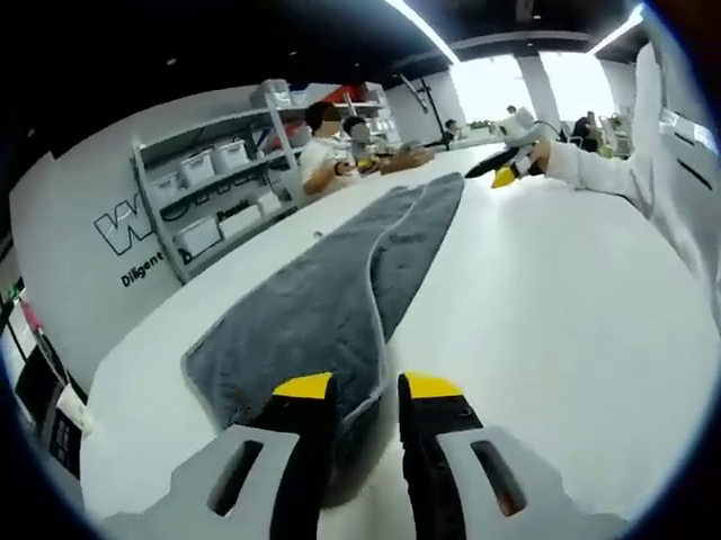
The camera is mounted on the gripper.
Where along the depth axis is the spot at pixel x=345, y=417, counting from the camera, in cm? 12.1
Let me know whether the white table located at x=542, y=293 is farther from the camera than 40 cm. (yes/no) No
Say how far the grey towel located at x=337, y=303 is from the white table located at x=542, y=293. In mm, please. 196
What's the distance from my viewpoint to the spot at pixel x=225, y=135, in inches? 85.1
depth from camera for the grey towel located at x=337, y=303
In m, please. 0.241
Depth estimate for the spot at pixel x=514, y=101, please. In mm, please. 3934
